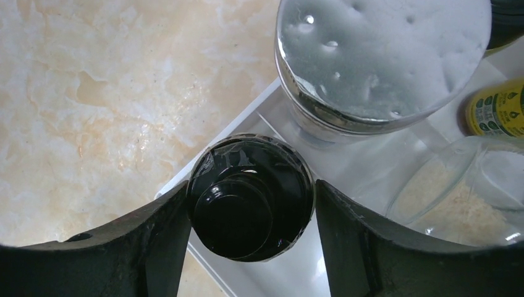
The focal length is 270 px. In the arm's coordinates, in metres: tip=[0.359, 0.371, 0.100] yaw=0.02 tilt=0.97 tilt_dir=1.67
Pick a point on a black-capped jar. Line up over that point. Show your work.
Black-capped jar: at (247, 204)
Where the gripper would land: (255, 187)
Offset right in the image ≈ 0.005 m, ignoring height (the point only appears left of the landing spot because of the viewpoint)
Offset up in the image ≈ -0.004 m
Image right, in the arm's axes = (cos(yaw), sin(yaw)) = (cos(0.02), sin(0.02)) = (1.000, 0.020)
Image up, in the arm's axes = (-sin(yaw), cos(yaw)) = (-0.020, 1.000)
Move = offset right · image right + offset up · image up = 0.005 · (1.000, 0.020) + (-0.004) · (-0.020, 1.000) = (0.005, -0.004) m
New position = tip + move = (0.359, 0.371) + (0.005, -0.004) = (0.364, 0.367) m
Length of the move = √(0.005² + (-0.004)²) = 0.006 m
Lined up before the move (within 0.02 m)? 0.006 < 0.02, so yes
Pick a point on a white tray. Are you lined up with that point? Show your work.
White tray: at (359, 167)
Where the gripper would land: (255, 187)
Offset right in the image ≈ 0.076 m
Offset up in the image ≈ 0.012 m
Image right, in the arm's axes = (cos(yaw), sin(yaw)) = (cos(0.02), sin(0.02)) = (1.000, 0.020)
Image up, in the arm's axes = (-sin(yaw), cos(yaw)) = (-0.020, 1.000)
Move = offset right · image right + offset up · image up = 0.076 · (1.000, 0.020) + 0.012 · (-0.020, 1.000) = (0.076, 0.014) m
New position = tip + move = (0.359, 0.371) + (0.076, 0.014) = (0.435, 0.385) m
Length of the move = √(0.076² + 0.014²) = 0.077 m
Lined up (within 0.02 m)? 0.077 ≥ 0.02, so no
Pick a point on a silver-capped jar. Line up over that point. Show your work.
Silver-capped jar: at (383, 56)
Where the gripper would land: (255, 187)
Offset right in the image ≈ 0.045 m
Offset up in the image ≈ 0.038 m
Image right, in the arm's axes = (cos(yaw), sin(yaw)) = (cos(0.02), sin(0.02)) = (1.000, 0.020)
Image up, in the arm's axes = (-sin(yaw), cos(yaw)) = (-0.020, 1.000)
Move = offset right · image right + offset up · image up = 0.045 · (1.000, 0.020) + 0.038 · (-0.020, 1.000) = (0.044, 0.039) m
New position = tip + move = (0.359, 0.371) + (0.044, 0.039) = (0.403, 0.410) m
Length of the move = √(0.044² + 0.039²) = 0.059 m
Lined up before the move (within 0.02 m)? 0.059 ≥ 0.02, so no
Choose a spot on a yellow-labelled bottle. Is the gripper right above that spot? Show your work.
Yellow-labelled bottle: at (501, 112)
Where the gripper would land: (255, 187)
Offset right in the image ≈ 0.151 m
Offset up in the image ≈ 0.046 m
Image right, in the arm's axes = (cos(yaw), sin(yaw)) = (cos(0.02), sin(0.02)) = (1.000, 0.020)
Image up, in the arm's axes = (-sin(yaw), cos(yaw)) = (-0.020, 1.000)
Move = offset right · image right + offset up · image up = 0.151 · (1.000, 0.020) + 0.046 · (-0.020, 1.000) = (0.150, 0.049) m
New position = tip + move = (0.359, 0.371) + (0.150, 0.049) = (0.509, 0.420) m
Length of the move = √(0.150² + 0.049²) = 0.158 m
Lined up (within 0.02 m)? 0.158 ≥ 0.02, so no
